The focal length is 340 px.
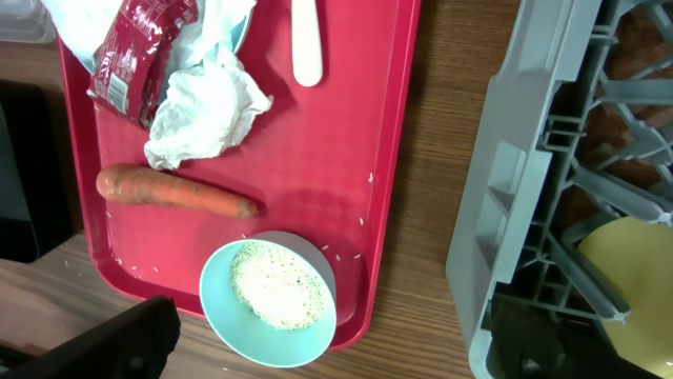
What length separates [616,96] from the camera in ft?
0.624

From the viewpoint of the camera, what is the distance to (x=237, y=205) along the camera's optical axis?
11.36 inches

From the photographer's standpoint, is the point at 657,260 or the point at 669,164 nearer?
the point at 657,260

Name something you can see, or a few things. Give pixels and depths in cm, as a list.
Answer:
- carrot (174, 192): 29.0 cm
- red tray (347, 137): 26.5 cm
- rice bowl (276, 295): 30.9 cm

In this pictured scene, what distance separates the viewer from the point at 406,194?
26.8cm

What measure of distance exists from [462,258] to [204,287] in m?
0.205

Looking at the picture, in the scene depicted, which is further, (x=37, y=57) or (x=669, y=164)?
(x=37, y=57)

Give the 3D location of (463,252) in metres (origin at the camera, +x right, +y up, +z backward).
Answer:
(0.088, -0.043, -0.230)

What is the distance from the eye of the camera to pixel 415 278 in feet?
0.942

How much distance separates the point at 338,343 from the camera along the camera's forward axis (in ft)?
1.006

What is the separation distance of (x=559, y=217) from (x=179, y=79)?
289 mm

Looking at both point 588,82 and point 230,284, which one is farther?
point 230,284

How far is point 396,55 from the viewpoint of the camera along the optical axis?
0.237 m

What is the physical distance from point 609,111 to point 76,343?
0.282m

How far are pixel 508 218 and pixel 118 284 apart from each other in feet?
1.230

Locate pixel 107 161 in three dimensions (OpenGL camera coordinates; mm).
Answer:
(-219, 26, -329)

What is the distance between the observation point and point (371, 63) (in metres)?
0.245

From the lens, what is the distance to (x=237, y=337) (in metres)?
0.301
